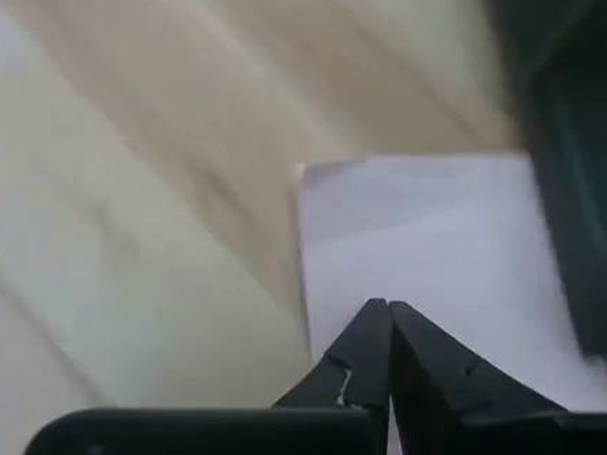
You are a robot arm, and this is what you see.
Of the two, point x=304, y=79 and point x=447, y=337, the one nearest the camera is point x=447, y=337.
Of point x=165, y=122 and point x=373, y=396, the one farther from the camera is point x=165, y=122.
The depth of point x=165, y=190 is 126 mm.
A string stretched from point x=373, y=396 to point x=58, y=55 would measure 130 mm.
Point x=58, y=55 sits 136 mm from the camera.
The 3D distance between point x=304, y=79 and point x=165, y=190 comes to 53 mm.
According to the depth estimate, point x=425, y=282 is 122 mm from the camera.
